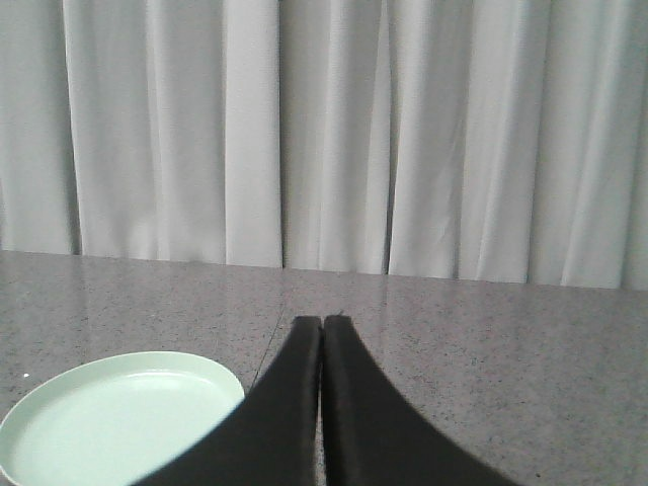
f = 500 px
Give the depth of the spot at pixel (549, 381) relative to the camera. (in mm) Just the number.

499

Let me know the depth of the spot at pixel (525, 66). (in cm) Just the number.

68.7

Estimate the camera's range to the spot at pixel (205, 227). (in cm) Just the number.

80.2

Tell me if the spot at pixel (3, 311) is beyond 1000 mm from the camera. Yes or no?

No

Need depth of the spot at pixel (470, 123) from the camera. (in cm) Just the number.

75.0

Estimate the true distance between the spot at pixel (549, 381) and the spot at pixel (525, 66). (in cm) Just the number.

42.2

